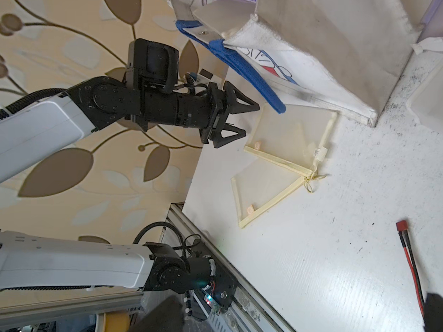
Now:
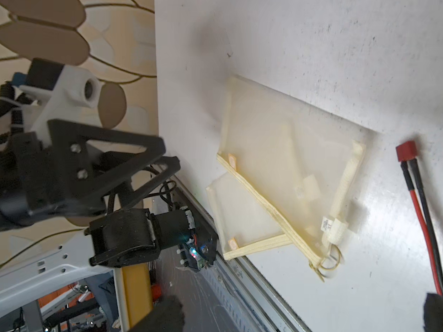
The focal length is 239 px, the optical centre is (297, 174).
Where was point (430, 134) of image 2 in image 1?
[413, 218]
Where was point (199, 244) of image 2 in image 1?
[217, 290]
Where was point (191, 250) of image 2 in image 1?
[207, 296]
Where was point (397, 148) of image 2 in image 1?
[396, 223]
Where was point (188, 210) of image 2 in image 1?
[211, 259]
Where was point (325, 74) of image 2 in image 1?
[355, 178]
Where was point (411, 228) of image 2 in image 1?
[403, 271]
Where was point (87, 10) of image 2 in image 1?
hidden
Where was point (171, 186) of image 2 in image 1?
[193, 237]
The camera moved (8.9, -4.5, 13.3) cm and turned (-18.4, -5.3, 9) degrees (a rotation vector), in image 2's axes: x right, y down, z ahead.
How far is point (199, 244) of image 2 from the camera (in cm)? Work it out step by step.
Same point in image 1: (217, 290)
Lens distortion: small, but non-square pixels can throw off triangulation
Estimated depth: about 46.2 cm
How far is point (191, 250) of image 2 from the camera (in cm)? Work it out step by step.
Same point in image 1: (207, 296)
Lens distortion: small, but non-square pixels can throw off triangulation
Estimated depth: about 47.4 cm
